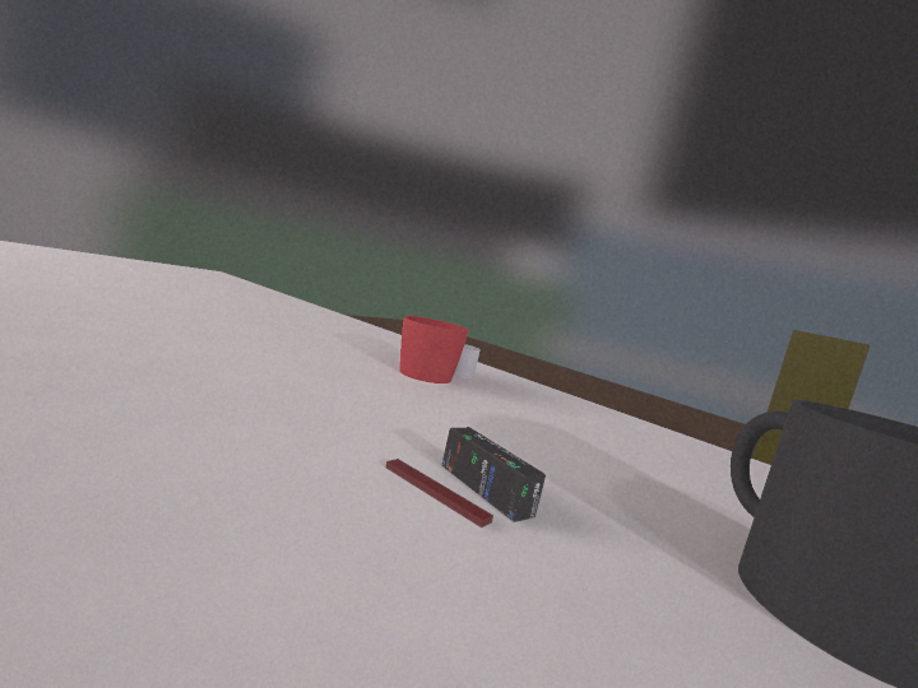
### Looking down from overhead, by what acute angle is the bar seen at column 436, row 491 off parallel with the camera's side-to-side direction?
40°

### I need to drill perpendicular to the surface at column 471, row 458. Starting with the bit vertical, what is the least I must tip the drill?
90°

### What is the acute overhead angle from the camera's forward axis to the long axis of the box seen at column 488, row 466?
39°

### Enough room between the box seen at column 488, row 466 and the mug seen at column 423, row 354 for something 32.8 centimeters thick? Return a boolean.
False

